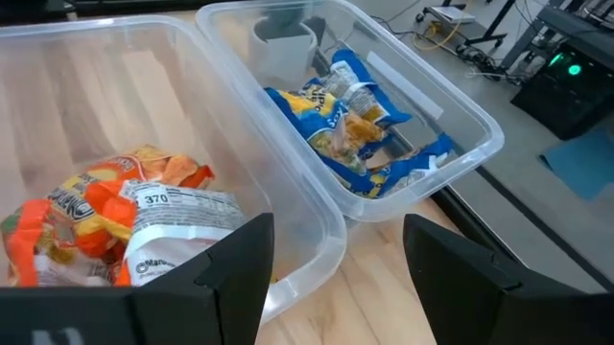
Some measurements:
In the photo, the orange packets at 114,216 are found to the left of the gripper.
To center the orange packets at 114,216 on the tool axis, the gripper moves 0.127 m left and 0.032 m down.
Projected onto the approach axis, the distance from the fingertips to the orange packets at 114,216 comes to 0.065 m.
